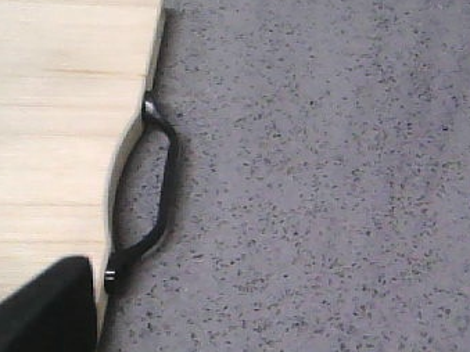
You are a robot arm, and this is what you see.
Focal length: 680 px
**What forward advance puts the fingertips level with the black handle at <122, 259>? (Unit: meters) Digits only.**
0.16

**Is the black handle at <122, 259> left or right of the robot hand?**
left

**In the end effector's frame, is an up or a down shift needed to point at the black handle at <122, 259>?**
down

